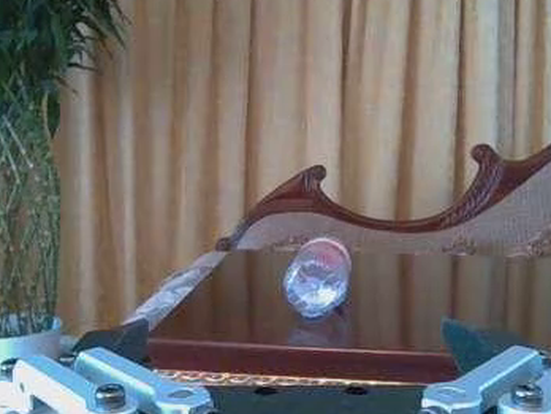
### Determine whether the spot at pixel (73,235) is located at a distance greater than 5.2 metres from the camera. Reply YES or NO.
NO

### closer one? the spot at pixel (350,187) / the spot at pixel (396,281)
spot at pixel (396,281)

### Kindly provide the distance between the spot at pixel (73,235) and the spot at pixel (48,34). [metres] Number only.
1.03

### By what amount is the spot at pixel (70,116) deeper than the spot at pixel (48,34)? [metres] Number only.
0.71

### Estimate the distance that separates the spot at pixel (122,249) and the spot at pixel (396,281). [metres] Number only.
2.11

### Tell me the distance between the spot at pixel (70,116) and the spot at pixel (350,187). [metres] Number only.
1.26

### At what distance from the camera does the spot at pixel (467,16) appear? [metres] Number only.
2.55

